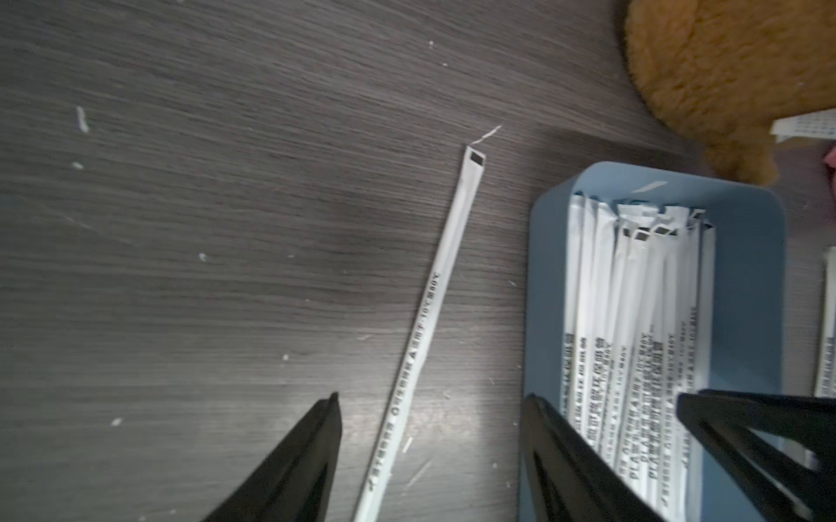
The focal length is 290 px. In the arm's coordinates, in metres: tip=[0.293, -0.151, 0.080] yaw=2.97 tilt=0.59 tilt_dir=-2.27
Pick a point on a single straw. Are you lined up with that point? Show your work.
Single straw: pixel (424, 326)
Going straight down, the gripper lands at: (385, 356)
Offset right in the image ≈ 0.022 m
Offset up in the image ≈ 0.014 m
Image right, in the arm's axes = (cos(yaw), sin(yaw)) = (cos(2.97), sin(2.97)) = (-0.985, 0.171)
Image up, in the arm's axes = (-sin(yaw), cos(yaw)) = (-0.171, -0.985)
Move = offset right * image right + offset up * image up = 0.022 * (-0.985, 0.171) + 0.014 * (-0.171, -0.985) = (-0.024, -0.010) m
New position = tip + move = (0.293, -0.151) + (-0.024, -0.010) = (0.269, -0.161) m
Distance to move = sqrt((-0.024)^2 + (-0.010)^2) = 0.026 m
Lined up (within 0.02 m)? 0.026 >= 0.02, so no
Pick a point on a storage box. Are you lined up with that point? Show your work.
Storage box: pixel (745, 294)
Going straight down, the gripper lands at: (385, 356)
Offset right in the image ≈ 0.255 m
Offset up in the image ≈ 0.025 m
Image right, in the arm's axes = (cos(yaw), sin(yaw)) = (cos(2.97), sin(2.97)) = (-0.985, 0.171)
Image up, in the arm's axes = (-sin(yaw), cos(yaw)) = (-0.171, -0.985)
Move = offset right * image right + offset up * image up = 0.255 * (-0.985, 0.171) + 0.025 * (-0.171, -0.985) = (-0.255, 0.019) m
New position = tip + move = (0.293, -0.151) + (-0.255, 0.019) = (0.038, -0.132) m
Distance to move = sqrt((-0.255)^2 + 0.019^2) = 0.256 m
Lined up (within 0.02 m)? 0.256 >= 0.02, so no
